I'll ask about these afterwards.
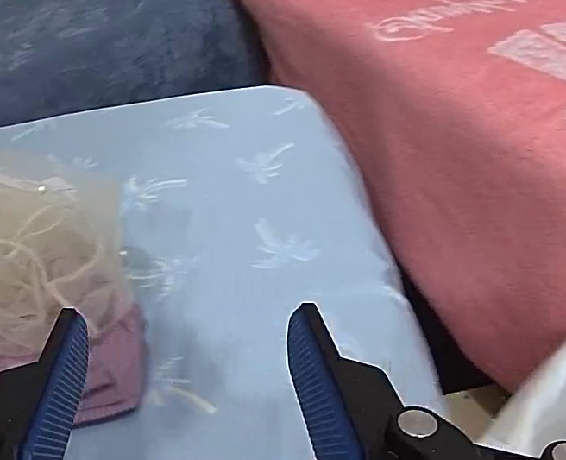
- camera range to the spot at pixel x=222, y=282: 13.3 inches
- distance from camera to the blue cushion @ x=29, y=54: 25.0 inches
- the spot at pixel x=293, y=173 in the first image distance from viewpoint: 16.2 inches
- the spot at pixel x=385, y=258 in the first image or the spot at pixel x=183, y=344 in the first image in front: the spot at pixel x=183, y=344 in the first image
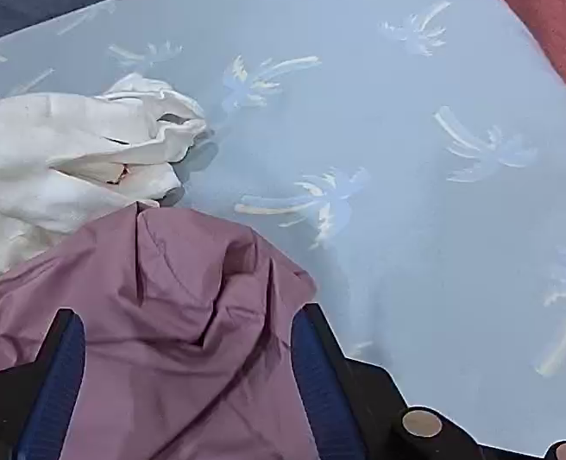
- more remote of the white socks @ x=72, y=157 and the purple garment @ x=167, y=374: the white socks
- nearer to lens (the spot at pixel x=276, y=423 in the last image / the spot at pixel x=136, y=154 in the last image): the spot at pixel x=276, y=423 in the last image
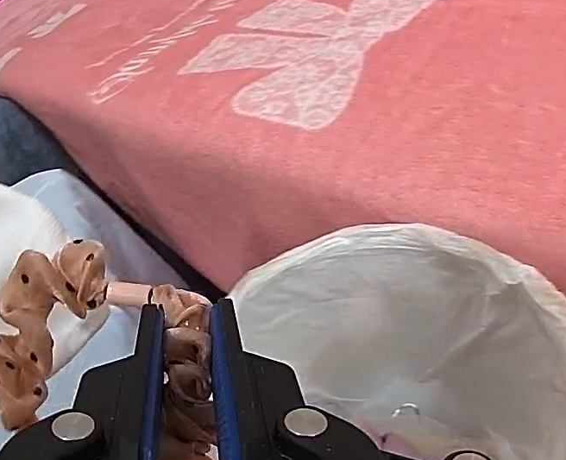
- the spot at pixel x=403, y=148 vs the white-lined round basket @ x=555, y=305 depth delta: 3.7 inches
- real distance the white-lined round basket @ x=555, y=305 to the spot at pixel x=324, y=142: 8.0 inches
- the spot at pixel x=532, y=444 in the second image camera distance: 6.2 inches
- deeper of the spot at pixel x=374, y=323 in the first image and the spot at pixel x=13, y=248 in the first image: the spot at pixel x=374, y=323 in the first image
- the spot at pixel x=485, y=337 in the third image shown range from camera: 13.8 inches
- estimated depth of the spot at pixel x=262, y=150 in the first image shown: 17.0 inches
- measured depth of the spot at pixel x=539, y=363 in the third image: 11.8 inches
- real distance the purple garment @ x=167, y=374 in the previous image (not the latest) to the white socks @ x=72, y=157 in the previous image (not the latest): 3.9 inches
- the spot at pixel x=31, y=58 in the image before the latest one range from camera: 13.2 inches
